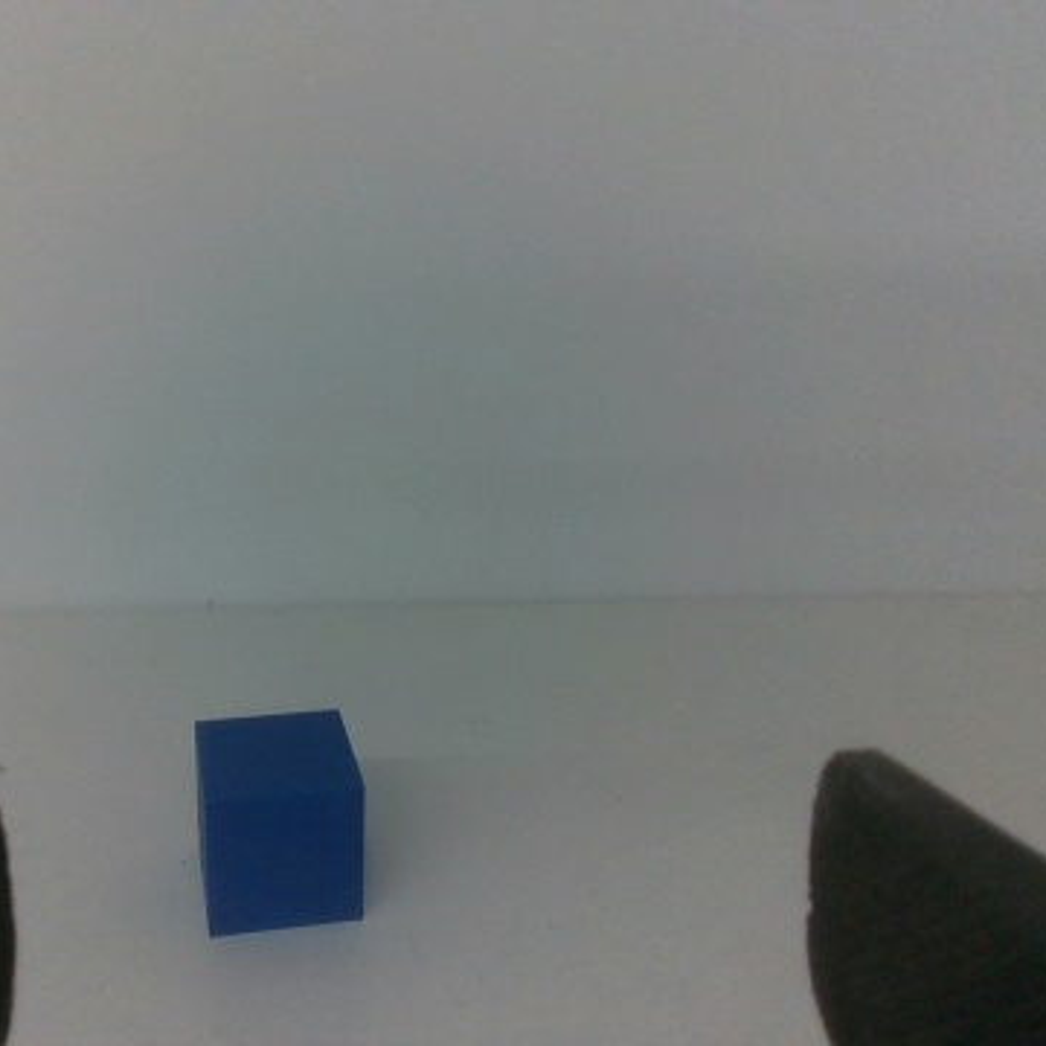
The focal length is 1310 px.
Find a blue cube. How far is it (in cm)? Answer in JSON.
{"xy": [280, 771], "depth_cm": 41.8}
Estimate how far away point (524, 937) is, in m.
0.428
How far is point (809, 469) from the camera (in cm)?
64.2
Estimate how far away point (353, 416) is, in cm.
61.9
